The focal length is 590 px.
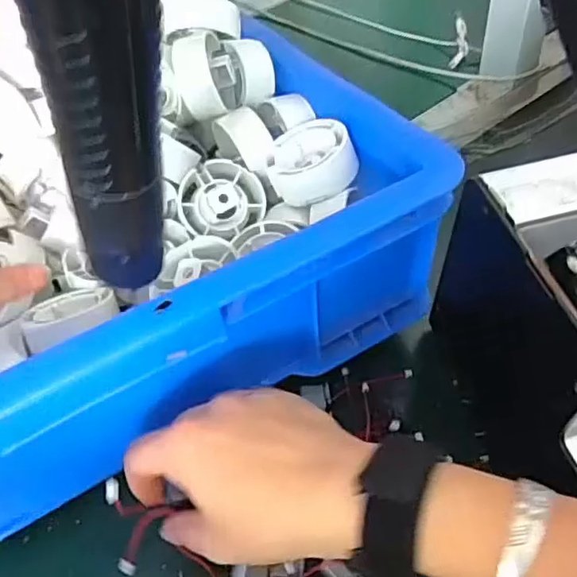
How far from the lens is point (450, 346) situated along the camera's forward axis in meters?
0.398

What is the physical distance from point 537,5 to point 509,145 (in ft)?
0.396

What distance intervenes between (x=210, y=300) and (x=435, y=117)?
0.379 meters

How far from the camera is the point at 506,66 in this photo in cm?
54.8

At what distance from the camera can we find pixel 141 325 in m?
0.259

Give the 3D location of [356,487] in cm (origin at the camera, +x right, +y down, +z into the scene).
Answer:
(2.5, 7.3, 21.4)

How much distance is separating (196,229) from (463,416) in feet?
0.700

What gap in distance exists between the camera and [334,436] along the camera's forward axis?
0.814 ft

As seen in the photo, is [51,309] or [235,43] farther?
[235,43]

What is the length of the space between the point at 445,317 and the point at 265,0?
0.525 metres

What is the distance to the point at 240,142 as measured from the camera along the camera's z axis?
373 mm

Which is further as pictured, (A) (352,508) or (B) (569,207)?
(B) (569,207)

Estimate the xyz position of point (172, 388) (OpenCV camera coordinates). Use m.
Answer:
(-0.064, 0.055, 0.324)

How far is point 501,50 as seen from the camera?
545 millimetres

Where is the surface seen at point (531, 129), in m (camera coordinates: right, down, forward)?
(0.227, -0.149, 0.549)

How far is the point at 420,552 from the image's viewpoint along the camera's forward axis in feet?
0.679

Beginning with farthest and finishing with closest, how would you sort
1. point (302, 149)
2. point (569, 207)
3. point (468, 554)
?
1. point (302, 149)
2. point (569, 207)
3. point (468, 554)

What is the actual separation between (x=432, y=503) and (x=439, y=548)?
0.59 inches

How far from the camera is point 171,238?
0.361 meters

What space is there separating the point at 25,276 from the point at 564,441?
29.1 centimetres

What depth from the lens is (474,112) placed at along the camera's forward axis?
54.7cm

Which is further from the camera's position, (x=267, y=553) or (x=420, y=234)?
(x=420, y=234)

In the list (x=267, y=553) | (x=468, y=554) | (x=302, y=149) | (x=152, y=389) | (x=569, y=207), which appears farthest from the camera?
(x=302, y=149)
